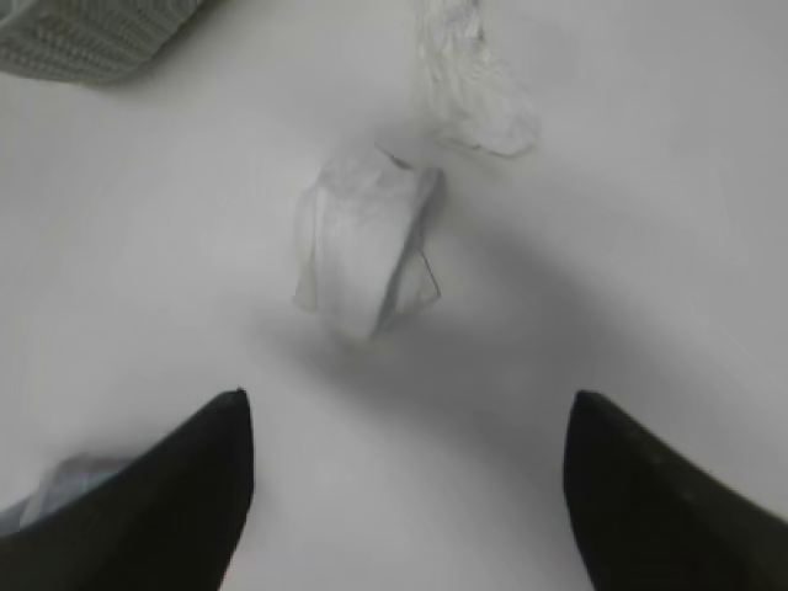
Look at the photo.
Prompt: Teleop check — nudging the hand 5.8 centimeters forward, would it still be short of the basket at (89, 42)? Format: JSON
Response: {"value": true}

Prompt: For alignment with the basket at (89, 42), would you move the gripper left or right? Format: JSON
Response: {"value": "left"}

